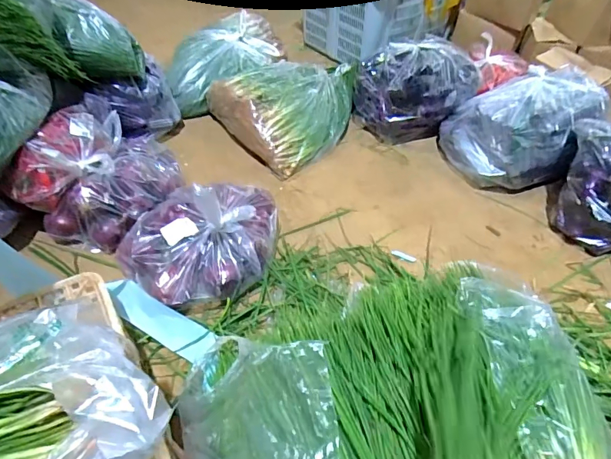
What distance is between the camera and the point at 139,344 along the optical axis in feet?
2.86

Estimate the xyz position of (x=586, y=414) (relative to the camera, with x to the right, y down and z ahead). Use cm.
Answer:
(37.4, 24.5, 57.3)

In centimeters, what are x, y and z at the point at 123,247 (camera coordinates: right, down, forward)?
(-40.6, 4.1, 96.0)

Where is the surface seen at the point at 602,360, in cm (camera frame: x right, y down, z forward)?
(60.6, 26.8, 87.9)

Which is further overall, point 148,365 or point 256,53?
point 256,53

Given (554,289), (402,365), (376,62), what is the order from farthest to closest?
1. (376,62)
2. (554,289)
3. (402,365)

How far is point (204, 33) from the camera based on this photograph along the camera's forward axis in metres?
1.49

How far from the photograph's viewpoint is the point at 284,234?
1127mm

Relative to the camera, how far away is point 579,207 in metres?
1.09

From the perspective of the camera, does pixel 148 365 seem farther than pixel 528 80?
No

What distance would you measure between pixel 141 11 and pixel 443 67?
1.34 m

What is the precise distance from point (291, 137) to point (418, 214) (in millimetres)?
430

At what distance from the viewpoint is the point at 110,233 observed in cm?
103.2

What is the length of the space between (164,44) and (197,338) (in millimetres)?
1561

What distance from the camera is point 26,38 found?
86.9 cm

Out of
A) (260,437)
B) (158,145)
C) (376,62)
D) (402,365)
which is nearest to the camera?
(260,437)

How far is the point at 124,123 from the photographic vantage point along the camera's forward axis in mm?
1220

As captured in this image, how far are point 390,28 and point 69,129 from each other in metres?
1.18

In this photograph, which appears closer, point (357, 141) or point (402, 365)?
point (402, 365)

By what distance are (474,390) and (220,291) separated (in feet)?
1.84

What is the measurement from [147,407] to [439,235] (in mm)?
947

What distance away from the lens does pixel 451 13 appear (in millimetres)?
1892

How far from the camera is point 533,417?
1.832 ft
